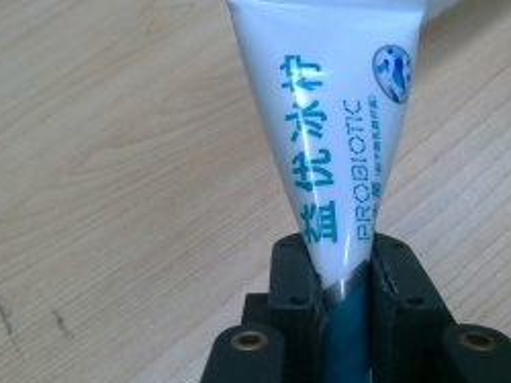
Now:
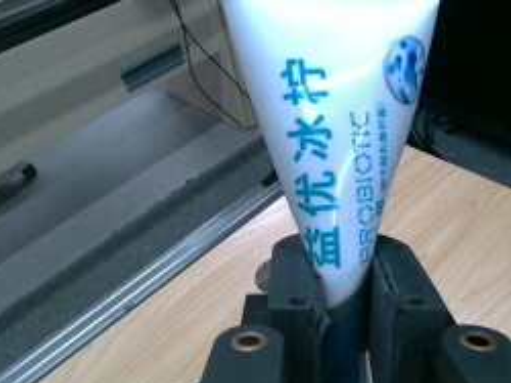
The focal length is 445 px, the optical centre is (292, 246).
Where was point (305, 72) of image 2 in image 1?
moved
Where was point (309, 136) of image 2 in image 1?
moved
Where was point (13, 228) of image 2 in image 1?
out of view
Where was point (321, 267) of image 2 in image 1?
moved
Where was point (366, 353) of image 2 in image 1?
moved
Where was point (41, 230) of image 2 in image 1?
out of view
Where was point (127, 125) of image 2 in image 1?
out of view
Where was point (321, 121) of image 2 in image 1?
moved
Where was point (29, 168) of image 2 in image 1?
out of view
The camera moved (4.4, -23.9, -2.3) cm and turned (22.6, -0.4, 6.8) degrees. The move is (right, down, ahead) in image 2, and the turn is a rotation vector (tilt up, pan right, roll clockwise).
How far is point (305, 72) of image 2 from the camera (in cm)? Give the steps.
Match in image 1: it moved, so can't triangulate
Estimated depth ≈ 7.2 cm
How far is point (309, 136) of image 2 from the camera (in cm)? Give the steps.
Match in image 1: it moved, so can't triangulate
Estimated depth ≈ 7.7 cm
